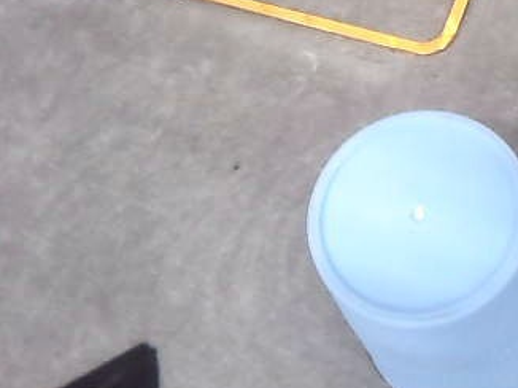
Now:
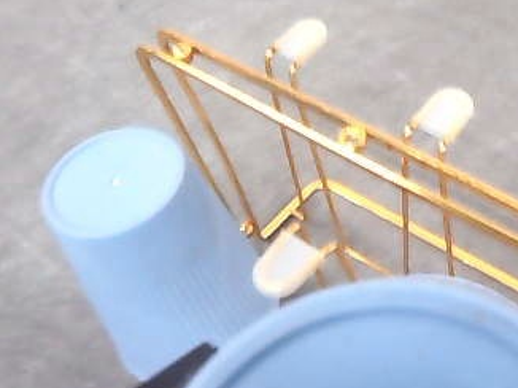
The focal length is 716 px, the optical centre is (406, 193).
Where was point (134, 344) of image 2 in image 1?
out of view
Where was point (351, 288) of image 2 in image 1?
moved
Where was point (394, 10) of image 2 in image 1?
out of view
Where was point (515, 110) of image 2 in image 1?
out of view
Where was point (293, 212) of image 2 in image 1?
out of view
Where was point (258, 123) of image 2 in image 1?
out of view
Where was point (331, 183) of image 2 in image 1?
out of view
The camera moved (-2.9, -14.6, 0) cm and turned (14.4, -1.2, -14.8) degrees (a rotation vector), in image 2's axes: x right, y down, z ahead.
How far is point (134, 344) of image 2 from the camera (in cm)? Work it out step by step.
Match in image 1: out of view, so can't triangulate
Estimated depth ~ 31.7 cm
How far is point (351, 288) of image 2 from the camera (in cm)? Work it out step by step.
Match in image 1: it moved, so can't triangulate
Estimated depth ~ 7.5 cm
